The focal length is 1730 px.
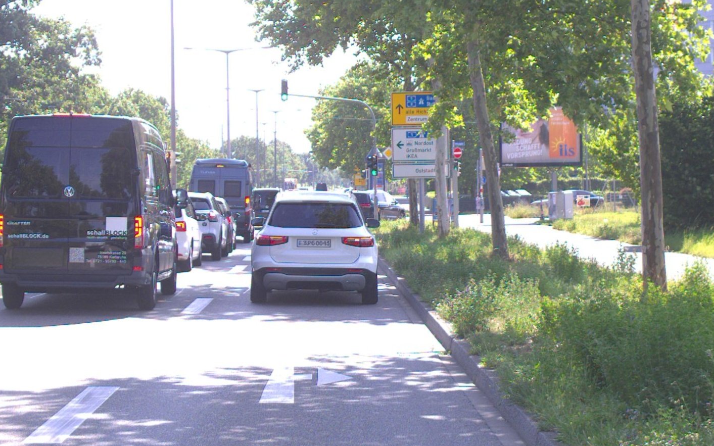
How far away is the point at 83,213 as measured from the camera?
856 inches

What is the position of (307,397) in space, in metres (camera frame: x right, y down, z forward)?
(-0.38, 1.34, 13.39)

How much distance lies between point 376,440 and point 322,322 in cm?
1025

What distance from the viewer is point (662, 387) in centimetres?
1083

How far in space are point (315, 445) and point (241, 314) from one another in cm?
1171

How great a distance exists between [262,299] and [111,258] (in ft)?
14.0

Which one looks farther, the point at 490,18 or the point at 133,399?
the point at 490,18

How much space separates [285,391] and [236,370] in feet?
5.40

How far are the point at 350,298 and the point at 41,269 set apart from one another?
5.81 meters

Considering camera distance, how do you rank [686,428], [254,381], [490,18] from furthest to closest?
[490,18] → [254,381] → [686,428]

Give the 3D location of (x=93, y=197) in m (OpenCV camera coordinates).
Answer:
(-3.33, -0.32, 21.86)

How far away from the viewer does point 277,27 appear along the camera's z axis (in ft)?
199

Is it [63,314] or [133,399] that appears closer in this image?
[133,399]

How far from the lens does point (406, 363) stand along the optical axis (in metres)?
16.2

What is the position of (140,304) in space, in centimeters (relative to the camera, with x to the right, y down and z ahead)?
(-299, 112, 2384)

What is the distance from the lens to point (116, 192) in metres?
21.8

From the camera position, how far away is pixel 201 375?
1480 centimetres

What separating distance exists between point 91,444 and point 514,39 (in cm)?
2071

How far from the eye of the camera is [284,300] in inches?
994

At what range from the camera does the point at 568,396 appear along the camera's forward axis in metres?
11.3

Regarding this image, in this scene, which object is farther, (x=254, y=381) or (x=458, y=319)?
(x=458, y=319)

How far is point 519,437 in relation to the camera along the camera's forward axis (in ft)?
37.0

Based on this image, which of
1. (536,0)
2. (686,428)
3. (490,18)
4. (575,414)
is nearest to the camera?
(686,428)
